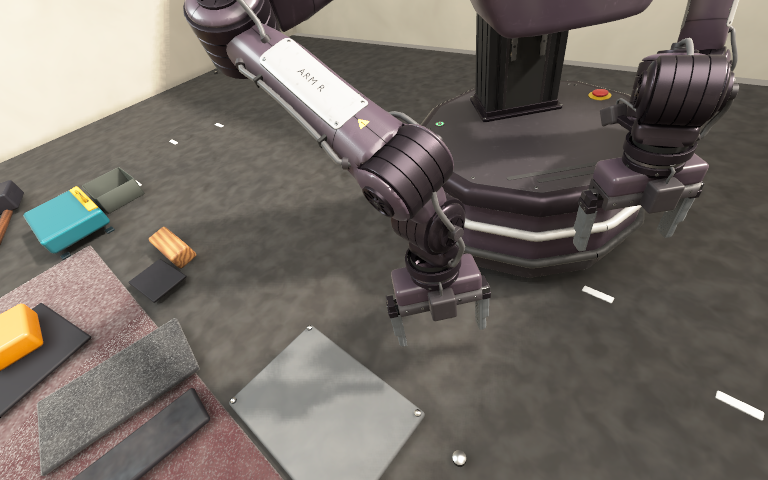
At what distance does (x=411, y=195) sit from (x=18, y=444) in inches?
37.59

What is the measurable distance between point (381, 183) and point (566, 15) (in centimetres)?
44.8

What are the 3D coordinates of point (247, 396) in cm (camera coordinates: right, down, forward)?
(-26.8, 30.7, 73.1)

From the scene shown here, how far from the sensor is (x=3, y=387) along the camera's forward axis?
82.0cm

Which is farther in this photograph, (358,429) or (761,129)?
(761,129)

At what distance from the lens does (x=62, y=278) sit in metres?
1.09

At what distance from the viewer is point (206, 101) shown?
6.556 ft

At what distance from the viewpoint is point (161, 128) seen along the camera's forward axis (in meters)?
1.82

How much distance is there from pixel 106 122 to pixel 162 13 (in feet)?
2.27

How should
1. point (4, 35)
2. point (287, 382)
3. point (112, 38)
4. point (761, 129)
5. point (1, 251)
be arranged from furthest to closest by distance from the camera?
point (112, 38), point (4, 35), point (1, 251), point (761, 129), point (287, 382)

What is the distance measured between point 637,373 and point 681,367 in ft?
0.25

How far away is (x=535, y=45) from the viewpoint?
29.99 inches

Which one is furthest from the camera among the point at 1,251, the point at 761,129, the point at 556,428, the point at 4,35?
the point at 4,35

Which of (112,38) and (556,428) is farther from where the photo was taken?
(112,38)

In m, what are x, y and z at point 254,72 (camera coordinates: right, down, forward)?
(-0.142, -0.184, 0.410)

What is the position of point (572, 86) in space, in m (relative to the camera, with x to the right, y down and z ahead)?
(0.464, -0.378, 0.918)

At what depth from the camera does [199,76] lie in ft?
7.68

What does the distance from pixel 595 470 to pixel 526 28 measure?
68.2 centimetres

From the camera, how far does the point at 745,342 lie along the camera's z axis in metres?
0.67

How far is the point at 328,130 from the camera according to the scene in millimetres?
369

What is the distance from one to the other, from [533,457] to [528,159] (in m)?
0.53

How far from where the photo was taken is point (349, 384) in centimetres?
71.6

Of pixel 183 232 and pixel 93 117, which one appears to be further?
pixel 93 117
